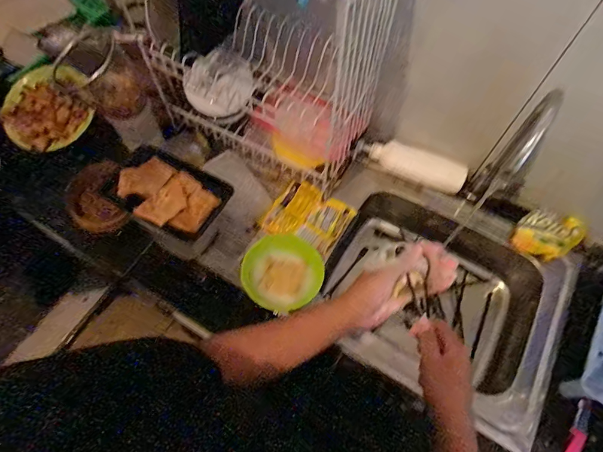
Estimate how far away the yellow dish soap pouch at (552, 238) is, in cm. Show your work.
Edge pixels: (510, 236), (585, 236)
Real size ≈ 16.0 cm
Size in the image = 585 − 510 = 75 px
Focal length ≈ 370 px
Distance from the camera = focal length × real size ÷ size in the image = 370 × 16.0 ÷ 75 = 78.9 cm
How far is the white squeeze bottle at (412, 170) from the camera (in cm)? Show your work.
Edge pixels: (357, 146), (465, 182)
Real size ≈ 26.6 cm
Size in the image = √((465 − 357)² + (182 − 146)²) = 114 px
Distance from the camera = focal length × real size ÷ size in the image = 370 × 26.6 ÷ 114 = 86.3 cm
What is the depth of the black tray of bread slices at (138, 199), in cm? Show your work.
Edge pixels: (122, 164), (217, 215)
Real size ≈ 18.8 cm
Size in the image = √((217 − 122)² + (215 − 164)²) = 108 px
Distance from the camera = focal length × real size ÷ size in the image = 370 × 18.8 ÷ 108 = 64.4 cm
